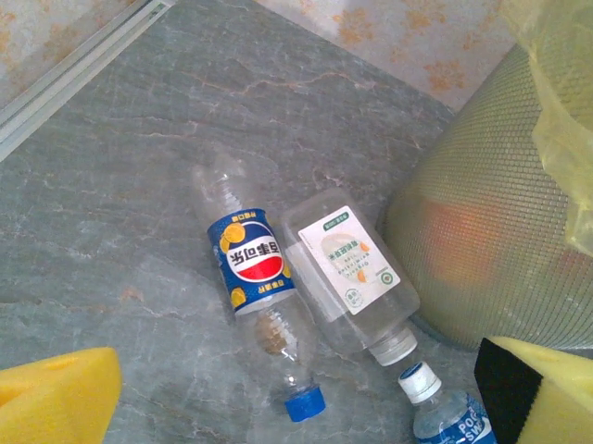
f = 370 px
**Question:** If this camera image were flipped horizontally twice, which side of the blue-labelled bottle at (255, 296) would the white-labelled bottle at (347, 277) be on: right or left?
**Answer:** right

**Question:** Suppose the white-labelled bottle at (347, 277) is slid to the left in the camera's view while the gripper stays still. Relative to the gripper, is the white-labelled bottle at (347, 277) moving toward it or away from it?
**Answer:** toward it

